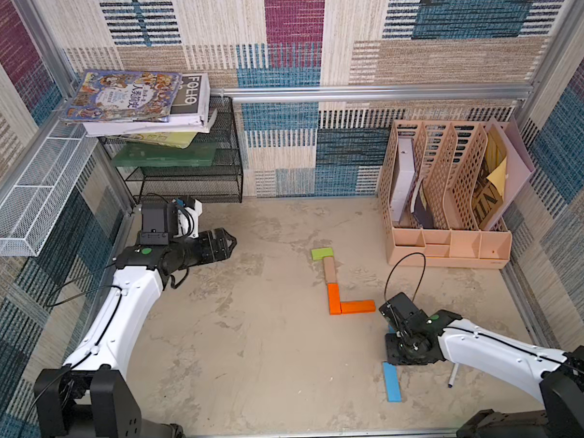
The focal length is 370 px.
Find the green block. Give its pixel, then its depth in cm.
(318, 254), 107.4 cm
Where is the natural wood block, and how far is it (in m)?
(328, 261), 1.057 m
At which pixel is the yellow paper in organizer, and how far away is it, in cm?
(498, 177), 91.4 cm
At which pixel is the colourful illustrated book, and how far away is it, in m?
(98, 94), 0.836 m
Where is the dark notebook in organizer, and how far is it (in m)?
(426, 217), 1.125 m
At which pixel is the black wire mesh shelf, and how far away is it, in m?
(203, 164), 0.961 m
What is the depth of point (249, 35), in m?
0.854
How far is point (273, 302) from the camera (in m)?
0.988
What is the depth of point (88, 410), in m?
0.456
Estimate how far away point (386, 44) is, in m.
0.882
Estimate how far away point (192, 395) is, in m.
0.843
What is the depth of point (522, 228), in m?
1.051
